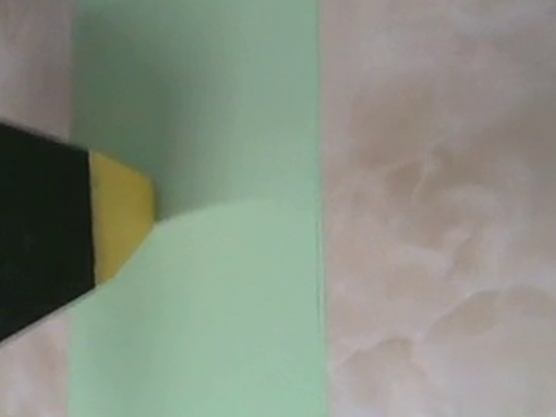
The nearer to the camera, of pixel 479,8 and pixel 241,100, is pixel 479,8.
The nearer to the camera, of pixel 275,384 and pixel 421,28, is pixel 421,28.
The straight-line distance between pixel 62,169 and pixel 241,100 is 5.6 cm.
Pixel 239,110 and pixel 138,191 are 3.7 cm apart.
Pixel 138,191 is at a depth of 22.1 cm.
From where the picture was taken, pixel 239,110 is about 22.1 cm away.
